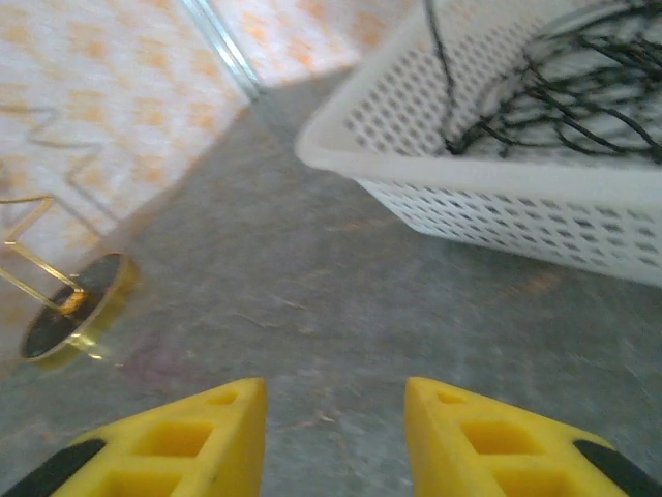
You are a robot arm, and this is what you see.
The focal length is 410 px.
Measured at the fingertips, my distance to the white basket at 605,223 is 132 millimeters.
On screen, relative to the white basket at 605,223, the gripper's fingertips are lower.
